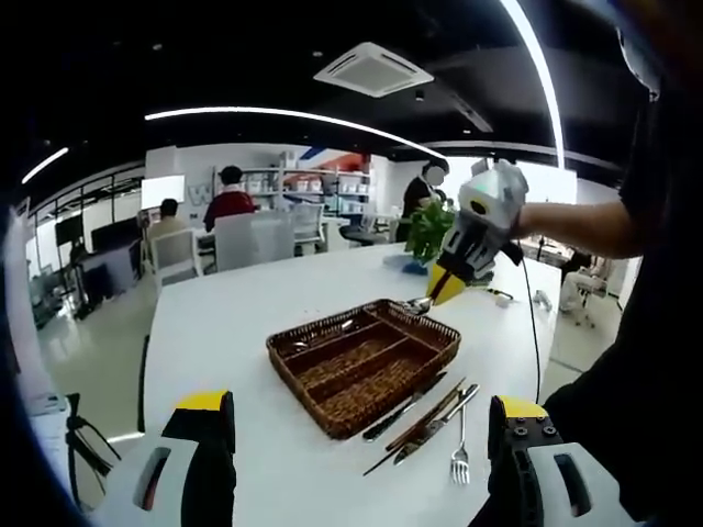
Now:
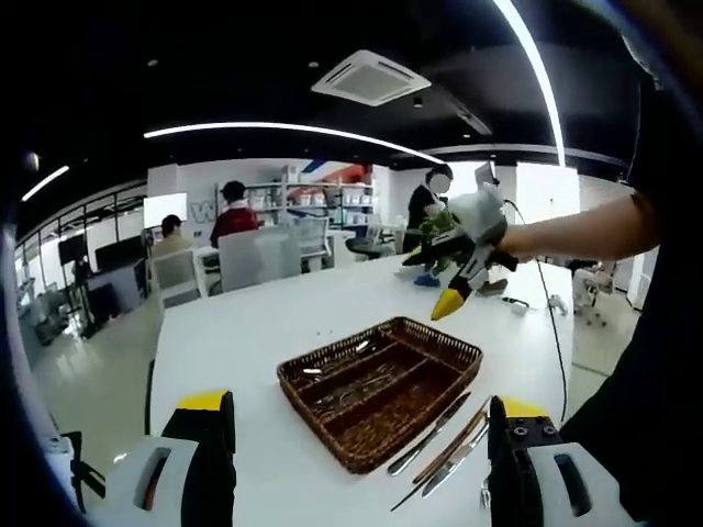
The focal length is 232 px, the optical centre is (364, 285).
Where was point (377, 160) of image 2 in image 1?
[375, 151]
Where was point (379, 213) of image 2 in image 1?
[375, 202]
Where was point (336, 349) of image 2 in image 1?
[323, 325]
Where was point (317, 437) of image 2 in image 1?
[301, 403]
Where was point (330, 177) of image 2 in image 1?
[327, 164]
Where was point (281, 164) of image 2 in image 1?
[280, 150]
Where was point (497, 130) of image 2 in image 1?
[497, 128]
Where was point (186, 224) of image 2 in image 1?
[183, 206]
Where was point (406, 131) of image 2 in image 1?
[406, 123]
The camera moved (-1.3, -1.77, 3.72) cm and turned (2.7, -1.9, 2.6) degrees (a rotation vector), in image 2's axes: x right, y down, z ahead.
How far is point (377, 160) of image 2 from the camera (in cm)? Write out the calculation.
Same point in image 1: (375, 151)
Lens distortion: too large to triangulate
Estimated depth ≈ 583.8 cm
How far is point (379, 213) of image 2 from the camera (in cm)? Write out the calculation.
Same point in image 1: (375, 202)
Lens distortion: small
Without the rotation = (375, 202) rotated by (-2.7, 1.9, -2.6) degrees = (379, 213)
Disparity in x = 379 − 379 = 0 px, too small to triangulate
Estimated depth ≈ 636.0 cm
